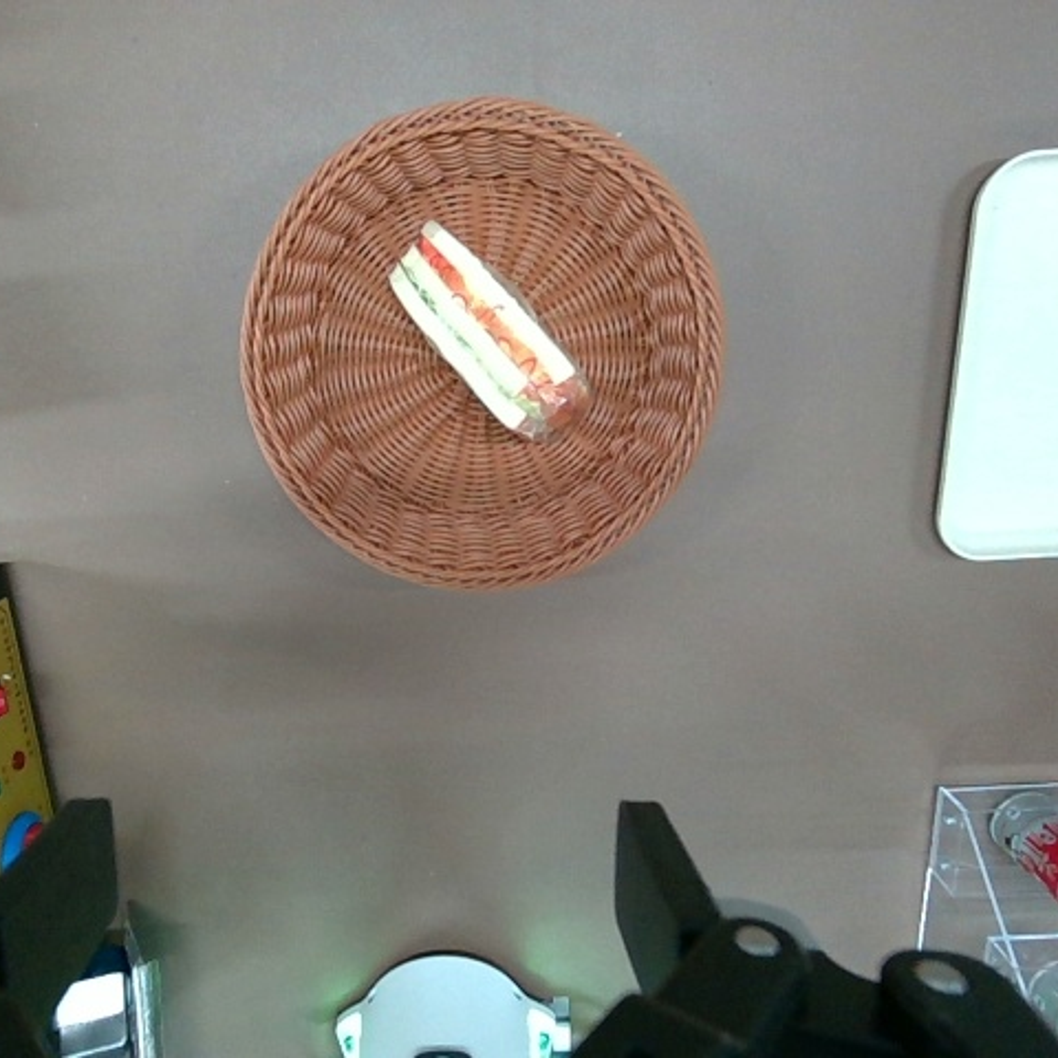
- Would you mind estimating how wide the tightly woven basket is? Use a full sentence.
- In reality, the tightly woven basket is 11.5 inches wide.
- Quick one: depth of the tray? Use a full sentence.
- The camera sees the tray at a depth of 22.2 inches.
- If I'm looking through this camera, how far away is the tightly woven basket? Use a full sentence.
- The distance from the camera to the tightly woven basket is 22.7 inches.
- Please give distance of the tightly woven basket at (x=364, y=419) from the tray at (x=1050, y=353). Use a full sentence.
- The estimated distance from the tray to the tightly woven basket is 18.1 inches.
